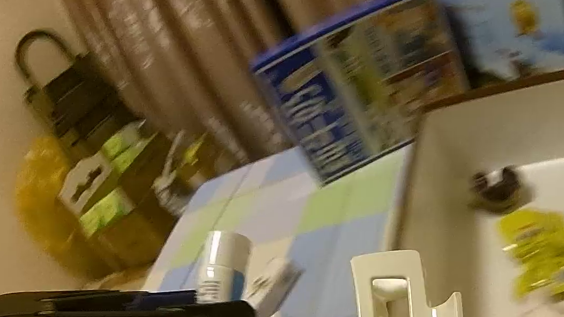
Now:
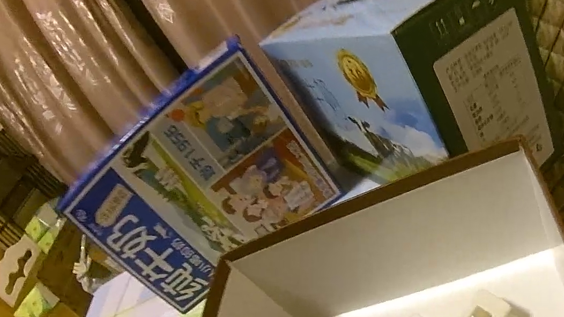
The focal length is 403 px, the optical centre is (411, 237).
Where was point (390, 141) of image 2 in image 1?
[530, 66]
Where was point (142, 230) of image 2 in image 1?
[317, 102]
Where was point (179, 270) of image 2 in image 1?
[335, 143]
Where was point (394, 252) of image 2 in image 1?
[539, 123]
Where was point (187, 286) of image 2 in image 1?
[337, 159]
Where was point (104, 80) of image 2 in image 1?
[207, 23]
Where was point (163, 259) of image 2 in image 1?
[325, 131]
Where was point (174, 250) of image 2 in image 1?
[337, 125]
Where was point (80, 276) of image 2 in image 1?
[160, 190]
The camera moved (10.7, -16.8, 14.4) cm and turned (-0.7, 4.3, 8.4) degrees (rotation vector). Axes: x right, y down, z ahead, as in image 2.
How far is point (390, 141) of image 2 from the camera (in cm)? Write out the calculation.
Same point in image 1: (530, 66)
Lens distortion: too large to triangulate
Depth ≈ 34.3 cm
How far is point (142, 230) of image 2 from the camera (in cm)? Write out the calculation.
Same point in image 1: (317, 102)
Lens distortion: too large to triangulate
Depth ≈ 38.8 cm
